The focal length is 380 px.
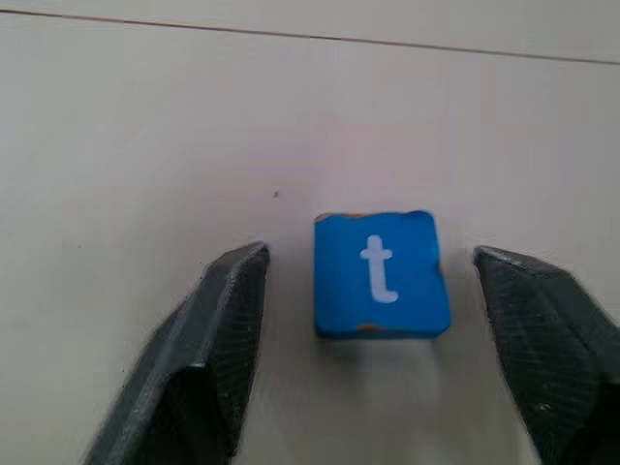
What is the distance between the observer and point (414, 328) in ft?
0.292

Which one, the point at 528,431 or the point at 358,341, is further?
the point at 358,341

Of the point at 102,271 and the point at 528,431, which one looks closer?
the point at 528,431

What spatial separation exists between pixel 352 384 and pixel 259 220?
52mm

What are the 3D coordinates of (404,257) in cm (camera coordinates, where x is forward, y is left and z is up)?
(9.7, -2.5, -0.6)

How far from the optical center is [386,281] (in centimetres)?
9.4

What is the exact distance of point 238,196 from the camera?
0.117 metres

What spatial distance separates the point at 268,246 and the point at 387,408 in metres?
0.051

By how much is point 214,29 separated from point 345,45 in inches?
2.09

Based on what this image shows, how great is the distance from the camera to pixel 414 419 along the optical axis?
9.0 centimetres

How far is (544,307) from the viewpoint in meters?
0.068

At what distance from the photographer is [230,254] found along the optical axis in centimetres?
8.8

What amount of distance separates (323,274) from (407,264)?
21mm

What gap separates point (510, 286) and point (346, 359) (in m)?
0.042

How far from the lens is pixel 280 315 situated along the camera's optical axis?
10.1 cm

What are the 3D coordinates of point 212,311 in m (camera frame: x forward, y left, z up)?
(0.067, 0.016, -0.014)

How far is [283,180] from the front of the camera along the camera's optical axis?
12.0 cm

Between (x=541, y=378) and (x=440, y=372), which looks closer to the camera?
(x=541, y=378)

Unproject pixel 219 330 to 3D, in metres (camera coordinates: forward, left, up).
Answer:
(0.065, 0.015, -0.017)

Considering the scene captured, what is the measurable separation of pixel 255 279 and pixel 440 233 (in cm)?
6.1

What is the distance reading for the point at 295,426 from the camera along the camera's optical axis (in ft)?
0.284
